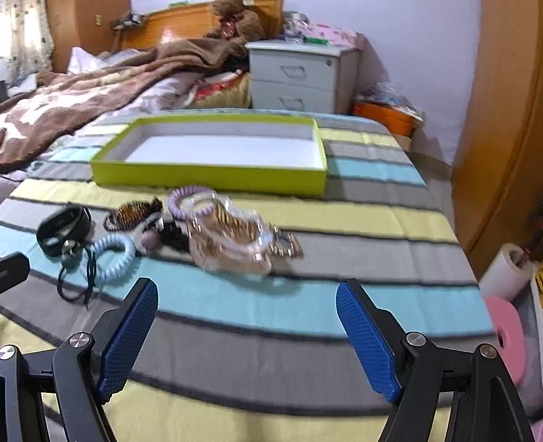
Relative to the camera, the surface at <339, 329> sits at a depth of 7.0 inches.
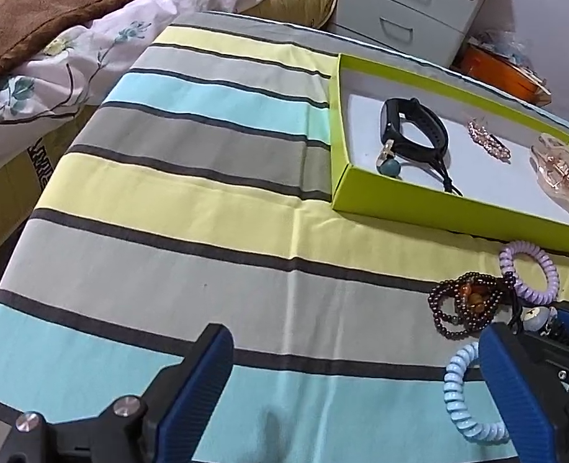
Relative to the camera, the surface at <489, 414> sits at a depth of 6.2 inches.
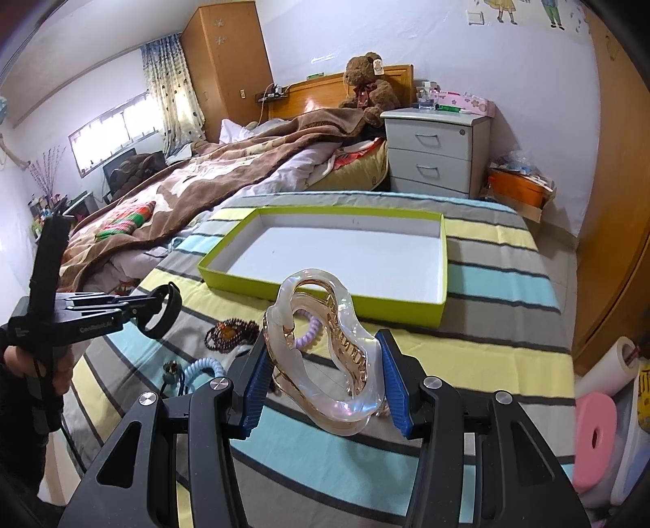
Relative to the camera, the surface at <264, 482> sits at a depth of 5.0 inches.
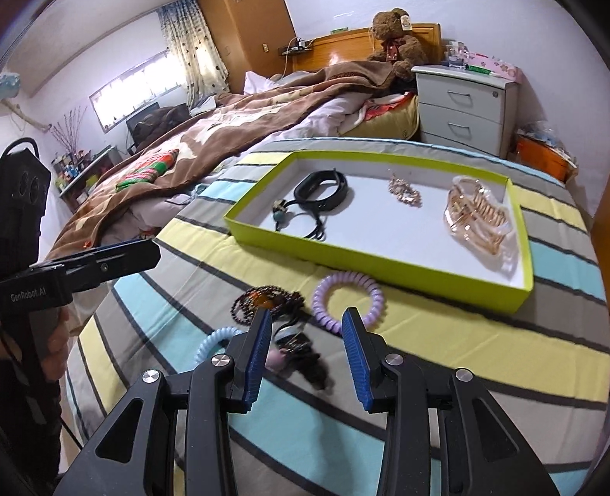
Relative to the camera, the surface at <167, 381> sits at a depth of 2.6 inches.
